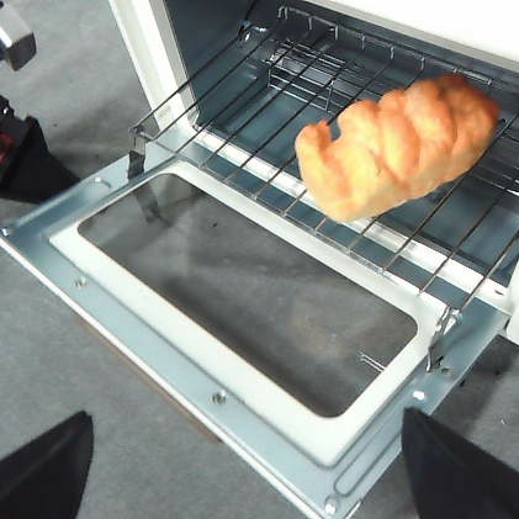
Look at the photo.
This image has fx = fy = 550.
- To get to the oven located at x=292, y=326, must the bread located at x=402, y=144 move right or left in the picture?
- left
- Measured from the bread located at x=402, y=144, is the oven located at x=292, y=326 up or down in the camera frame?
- down
